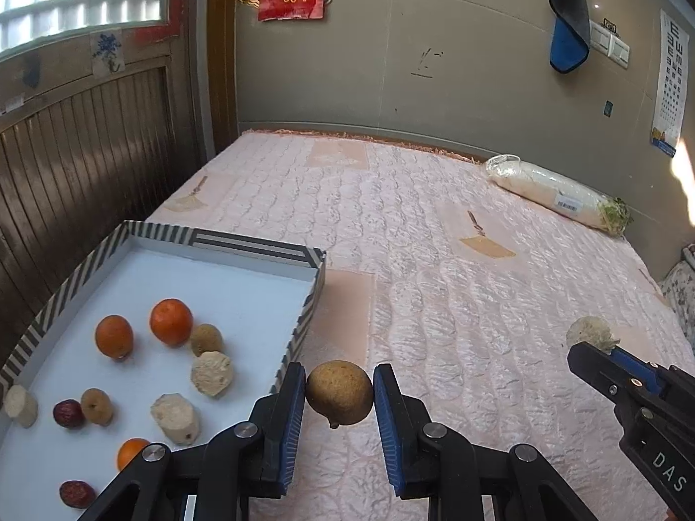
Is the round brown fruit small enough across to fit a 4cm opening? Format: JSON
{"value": true}
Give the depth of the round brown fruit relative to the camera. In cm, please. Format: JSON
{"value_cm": 10.9}
